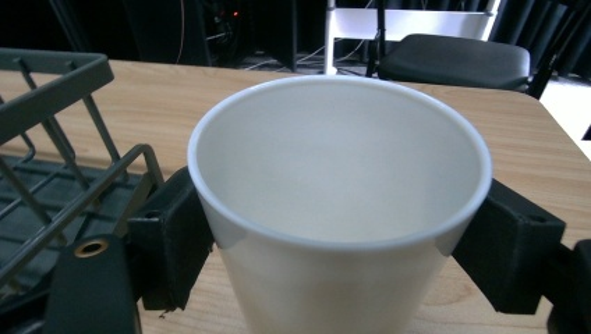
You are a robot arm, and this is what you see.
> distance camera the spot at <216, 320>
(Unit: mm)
roughly 141 mm
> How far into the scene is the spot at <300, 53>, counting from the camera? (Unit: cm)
roughly 187.3 cm
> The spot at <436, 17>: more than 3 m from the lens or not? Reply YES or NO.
NO
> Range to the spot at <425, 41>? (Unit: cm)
roughly 95.8 cm
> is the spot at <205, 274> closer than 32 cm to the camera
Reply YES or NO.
YES
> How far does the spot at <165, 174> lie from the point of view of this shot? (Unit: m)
roughly 0.225 m
